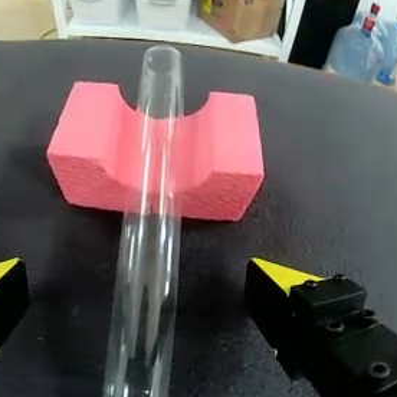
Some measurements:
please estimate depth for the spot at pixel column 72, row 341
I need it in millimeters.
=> 101
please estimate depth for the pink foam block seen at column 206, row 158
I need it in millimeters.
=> 110
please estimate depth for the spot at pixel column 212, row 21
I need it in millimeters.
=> 1295
